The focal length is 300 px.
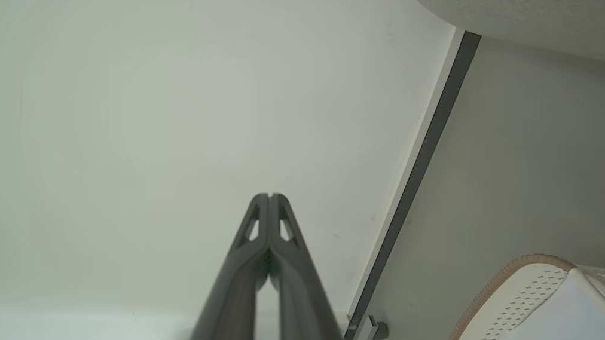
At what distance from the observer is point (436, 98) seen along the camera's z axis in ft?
2.329

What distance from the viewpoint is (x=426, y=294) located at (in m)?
0.781

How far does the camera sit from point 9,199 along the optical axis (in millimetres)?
671

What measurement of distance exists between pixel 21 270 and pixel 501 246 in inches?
50.28

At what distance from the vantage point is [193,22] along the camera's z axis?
0.563 m

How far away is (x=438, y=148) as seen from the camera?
783 millimetres

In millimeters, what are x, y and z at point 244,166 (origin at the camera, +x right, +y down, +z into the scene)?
(-150, -9, 736)

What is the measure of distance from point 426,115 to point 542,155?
0.263m

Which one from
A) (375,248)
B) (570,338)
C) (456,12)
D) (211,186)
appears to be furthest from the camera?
(375,248)

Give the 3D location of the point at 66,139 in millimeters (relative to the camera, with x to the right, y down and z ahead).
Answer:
(-550, -75, 627)

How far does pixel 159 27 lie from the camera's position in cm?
55.6

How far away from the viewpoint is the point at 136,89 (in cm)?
60.5

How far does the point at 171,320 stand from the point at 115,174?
24.46 inches

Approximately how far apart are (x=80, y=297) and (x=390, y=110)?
1117 millimetres

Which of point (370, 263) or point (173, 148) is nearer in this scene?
point (173, 148)

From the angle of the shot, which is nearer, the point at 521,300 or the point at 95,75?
the point at 521,300

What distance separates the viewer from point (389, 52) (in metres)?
0.655

